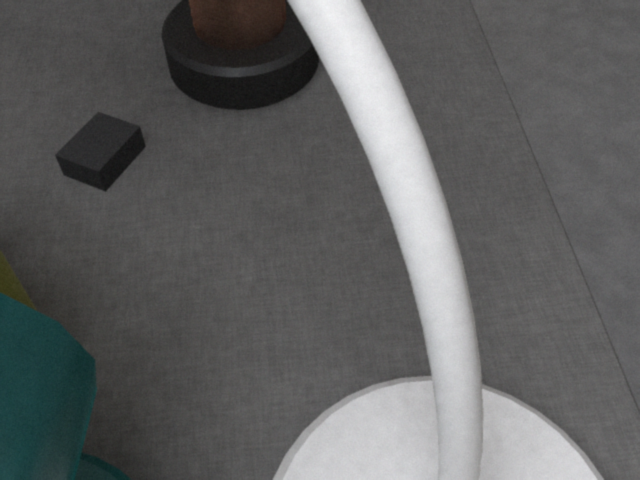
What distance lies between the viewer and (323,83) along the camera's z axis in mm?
493

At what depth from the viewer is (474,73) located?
49.7 cm

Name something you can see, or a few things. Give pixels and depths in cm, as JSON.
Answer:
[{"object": "block", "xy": [101, 151], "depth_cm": 42.9}]

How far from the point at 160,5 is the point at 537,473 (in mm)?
434

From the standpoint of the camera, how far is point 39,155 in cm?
45.3

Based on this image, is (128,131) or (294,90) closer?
(128,131)

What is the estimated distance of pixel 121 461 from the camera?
1.080 feet

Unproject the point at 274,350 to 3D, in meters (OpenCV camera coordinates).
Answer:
(-0.023, 0.057, 0.364)

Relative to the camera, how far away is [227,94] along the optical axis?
1.516 feet

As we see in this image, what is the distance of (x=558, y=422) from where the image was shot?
0.338m

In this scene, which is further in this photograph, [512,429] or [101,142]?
[101,142]

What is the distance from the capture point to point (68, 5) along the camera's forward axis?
0.554 meters

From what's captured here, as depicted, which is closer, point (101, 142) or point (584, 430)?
point (584, 430)

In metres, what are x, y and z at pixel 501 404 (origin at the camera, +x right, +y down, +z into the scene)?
(0.083, 0.075, 0.325)

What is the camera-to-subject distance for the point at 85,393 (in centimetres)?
20.7

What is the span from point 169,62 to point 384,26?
0.541 feet

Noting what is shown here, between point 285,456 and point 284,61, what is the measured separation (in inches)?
9.99
